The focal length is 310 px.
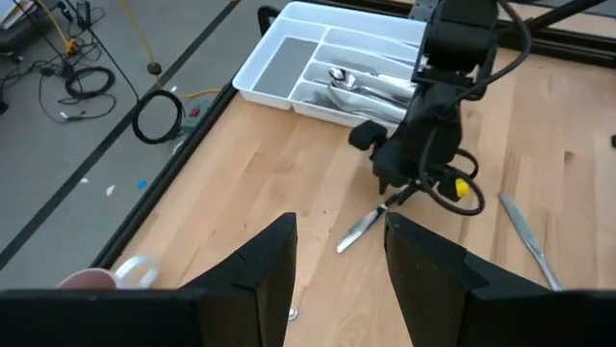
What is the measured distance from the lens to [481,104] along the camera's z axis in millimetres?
606

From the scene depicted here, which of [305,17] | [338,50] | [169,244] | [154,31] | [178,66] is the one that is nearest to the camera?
[169,244]

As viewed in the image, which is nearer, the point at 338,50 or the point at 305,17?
the point at 338,50

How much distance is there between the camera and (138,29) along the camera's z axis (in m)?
2.175

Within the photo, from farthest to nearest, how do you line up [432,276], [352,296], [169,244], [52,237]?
[52,237] → [169,244] → [352,296] → [432,276]

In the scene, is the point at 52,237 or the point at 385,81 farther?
the point at 52,237

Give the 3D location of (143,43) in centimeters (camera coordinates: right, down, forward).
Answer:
(-117.1, -93.1, 217.3)

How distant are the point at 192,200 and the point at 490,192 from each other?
50.5 centimetres

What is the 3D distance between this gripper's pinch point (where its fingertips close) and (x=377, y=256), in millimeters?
387

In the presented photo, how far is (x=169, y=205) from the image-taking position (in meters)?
0.540

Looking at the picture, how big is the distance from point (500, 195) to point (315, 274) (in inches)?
12.90

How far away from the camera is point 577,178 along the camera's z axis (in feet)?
1.685

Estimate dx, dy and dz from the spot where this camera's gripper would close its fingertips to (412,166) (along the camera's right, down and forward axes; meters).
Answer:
(0.122, -0.032, 0.294)

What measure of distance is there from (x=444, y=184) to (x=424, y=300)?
391 millimetres

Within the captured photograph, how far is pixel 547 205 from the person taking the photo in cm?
49.3

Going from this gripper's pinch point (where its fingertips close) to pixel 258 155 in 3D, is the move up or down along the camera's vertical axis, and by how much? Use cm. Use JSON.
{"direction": "up", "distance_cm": 5.8}

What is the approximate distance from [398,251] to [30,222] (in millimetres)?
2036

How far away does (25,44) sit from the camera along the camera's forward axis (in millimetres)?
2224

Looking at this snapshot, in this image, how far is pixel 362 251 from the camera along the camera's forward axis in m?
0.478

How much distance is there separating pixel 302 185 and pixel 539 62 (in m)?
0.572

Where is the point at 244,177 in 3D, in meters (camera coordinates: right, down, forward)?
(-0.117, 0.003, 0.559)

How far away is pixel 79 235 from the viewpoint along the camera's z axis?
4.843ft

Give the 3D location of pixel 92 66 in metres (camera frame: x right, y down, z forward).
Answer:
(-1.468, -0.737, 2.080)

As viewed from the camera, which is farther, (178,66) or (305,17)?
(178,66)

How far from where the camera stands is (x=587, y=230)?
0.468 m

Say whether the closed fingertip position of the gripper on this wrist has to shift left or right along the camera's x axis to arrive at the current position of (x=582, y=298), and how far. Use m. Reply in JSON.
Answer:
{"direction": "right", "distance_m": 0.023}

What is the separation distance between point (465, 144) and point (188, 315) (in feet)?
2.000
